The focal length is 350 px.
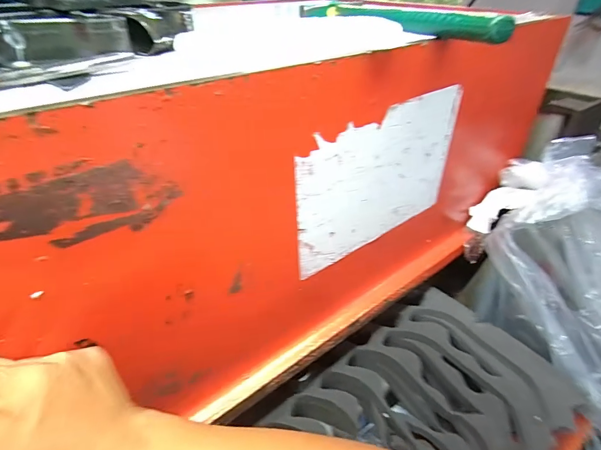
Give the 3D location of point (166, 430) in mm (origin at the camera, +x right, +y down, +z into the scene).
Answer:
(-85, 131, 227)

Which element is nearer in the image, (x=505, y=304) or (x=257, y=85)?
(x=257, y=85)

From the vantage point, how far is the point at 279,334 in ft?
1.379

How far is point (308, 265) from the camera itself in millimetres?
386

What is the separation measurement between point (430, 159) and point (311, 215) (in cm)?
19.7

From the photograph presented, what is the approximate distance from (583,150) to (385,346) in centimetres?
43.1

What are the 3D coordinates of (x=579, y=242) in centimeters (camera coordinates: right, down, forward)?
(44.2, 2.8, 54.7)

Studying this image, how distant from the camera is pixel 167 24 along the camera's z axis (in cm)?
31.6

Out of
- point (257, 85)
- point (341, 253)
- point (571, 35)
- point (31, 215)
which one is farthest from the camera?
point (571, 35)

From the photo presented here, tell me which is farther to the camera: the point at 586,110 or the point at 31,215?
the point at 586,110

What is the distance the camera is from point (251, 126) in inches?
10.26

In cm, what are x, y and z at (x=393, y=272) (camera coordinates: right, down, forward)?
(13.8, 7.1, 51.8)

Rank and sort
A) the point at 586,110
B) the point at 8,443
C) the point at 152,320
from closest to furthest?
the point at 8,443 → the point at 152,320 → the point at 586,110

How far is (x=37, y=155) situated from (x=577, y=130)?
0.703 metres

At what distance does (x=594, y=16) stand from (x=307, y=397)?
1383mm

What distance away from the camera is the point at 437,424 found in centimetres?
47.0

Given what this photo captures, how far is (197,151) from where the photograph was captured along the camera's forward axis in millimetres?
244

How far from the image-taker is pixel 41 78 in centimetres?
23.1

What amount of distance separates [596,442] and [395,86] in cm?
60.1

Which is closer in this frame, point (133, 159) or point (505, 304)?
point (133, 159)

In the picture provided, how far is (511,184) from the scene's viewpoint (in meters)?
0.567

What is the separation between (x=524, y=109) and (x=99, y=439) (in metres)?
0.678

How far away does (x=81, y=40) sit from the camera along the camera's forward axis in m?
0.268
